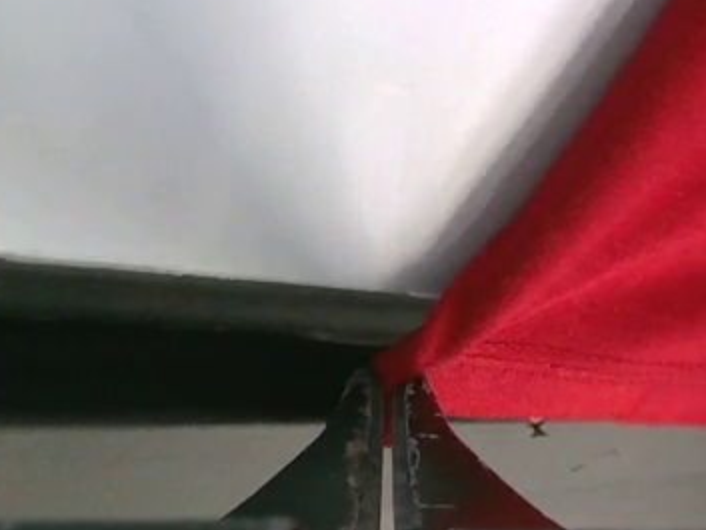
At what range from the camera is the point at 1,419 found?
0.13 m

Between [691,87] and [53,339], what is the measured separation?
0.10 m

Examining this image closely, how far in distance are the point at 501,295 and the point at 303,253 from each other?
3.4 centimetres

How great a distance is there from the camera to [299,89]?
0.329ft

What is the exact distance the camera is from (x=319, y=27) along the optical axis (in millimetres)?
94

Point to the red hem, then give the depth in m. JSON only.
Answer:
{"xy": [611, 391], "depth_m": 0.165}

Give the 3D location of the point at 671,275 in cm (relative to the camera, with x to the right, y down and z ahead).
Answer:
(6.0, 0.2, 14.5)

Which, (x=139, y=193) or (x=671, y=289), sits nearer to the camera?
(x=139, y=193)

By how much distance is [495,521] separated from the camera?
7.9 centimetres

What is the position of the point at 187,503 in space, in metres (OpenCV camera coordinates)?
(-0.035, 0.050, 0.164)

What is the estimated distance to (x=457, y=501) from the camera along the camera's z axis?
8.3 centimetres

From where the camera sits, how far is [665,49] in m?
0.11

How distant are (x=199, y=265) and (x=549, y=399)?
8.2cm

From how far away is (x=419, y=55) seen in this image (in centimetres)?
10.1

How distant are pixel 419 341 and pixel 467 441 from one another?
53 millimetres

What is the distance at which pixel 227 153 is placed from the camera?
0.10 meters

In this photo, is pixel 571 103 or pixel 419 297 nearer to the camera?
pixel 571 103

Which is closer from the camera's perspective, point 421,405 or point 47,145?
point 47,145
